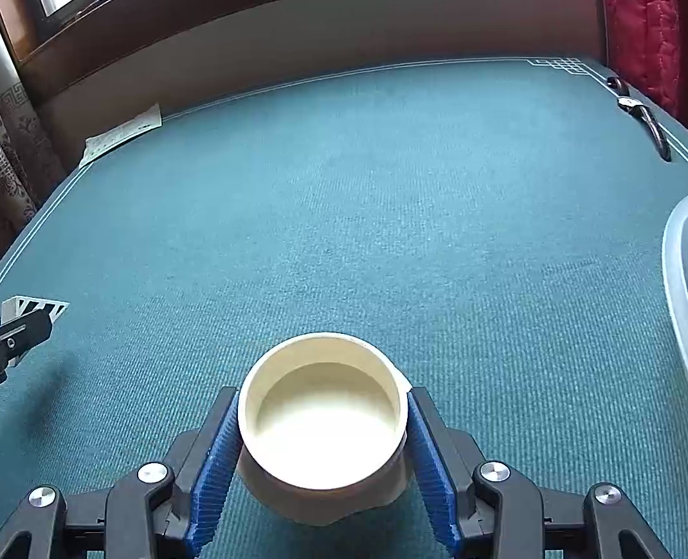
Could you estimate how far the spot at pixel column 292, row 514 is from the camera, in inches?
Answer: 3.9 in
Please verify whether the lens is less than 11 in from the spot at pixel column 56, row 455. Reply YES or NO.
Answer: YES
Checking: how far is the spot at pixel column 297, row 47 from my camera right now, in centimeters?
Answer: 52.1 cm
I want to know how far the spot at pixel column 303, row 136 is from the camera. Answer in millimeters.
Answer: 360 mm
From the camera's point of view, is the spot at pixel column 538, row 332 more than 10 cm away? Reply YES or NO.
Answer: YES
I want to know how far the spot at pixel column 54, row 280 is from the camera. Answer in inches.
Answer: 11.4 in
